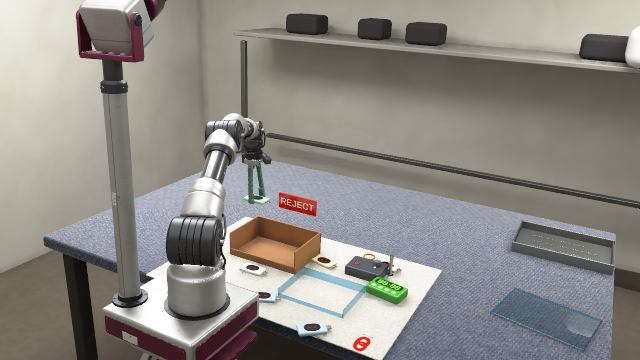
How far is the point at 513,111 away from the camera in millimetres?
3500

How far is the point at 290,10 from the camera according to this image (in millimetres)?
4058

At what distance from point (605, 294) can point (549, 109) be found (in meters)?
1.719

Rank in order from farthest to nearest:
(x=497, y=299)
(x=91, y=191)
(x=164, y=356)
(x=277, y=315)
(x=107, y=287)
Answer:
(x=91, y=191), (x=107, y=287), (x=497, y=299), (x=277, y=315), (x=164, y=356)

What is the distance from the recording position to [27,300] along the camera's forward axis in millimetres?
3071

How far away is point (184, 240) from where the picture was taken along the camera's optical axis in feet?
4.213

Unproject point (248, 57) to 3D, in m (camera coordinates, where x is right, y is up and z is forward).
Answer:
(-0.579, 0.992, 4.358)

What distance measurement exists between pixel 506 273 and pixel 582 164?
5.497 feet

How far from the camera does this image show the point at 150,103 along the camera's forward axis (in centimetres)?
416.7

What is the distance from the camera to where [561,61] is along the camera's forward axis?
9.332ft

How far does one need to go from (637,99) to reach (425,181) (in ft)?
4.669

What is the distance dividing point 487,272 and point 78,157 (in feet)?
9.331

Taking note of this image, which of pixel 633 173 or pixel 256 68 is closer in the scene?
pixel 633 173

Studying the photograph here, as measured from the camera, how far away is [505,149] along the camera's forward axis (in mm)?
3593

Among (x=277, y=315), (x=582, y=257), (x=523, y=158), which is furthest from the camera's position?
(x=523, y=158)

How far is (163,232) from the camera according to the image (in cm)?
229.5

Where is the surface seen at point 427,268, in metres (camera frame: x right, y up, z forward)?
(0.415, -0.341, 2.076)

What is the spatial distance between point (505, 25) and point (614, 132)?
92.8cm

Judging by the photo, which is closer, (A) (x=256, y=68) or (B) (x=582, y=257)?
(B) (x=582, y=257)

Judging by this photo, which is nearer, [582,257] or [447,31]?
[582,257]

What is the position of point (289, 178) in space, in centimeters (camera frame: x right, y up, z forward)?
(-17.0, 0.8, 299.2)

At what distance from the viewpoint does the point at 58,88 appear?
135.45 inches

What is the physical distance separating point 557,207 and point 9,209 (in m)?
3.477
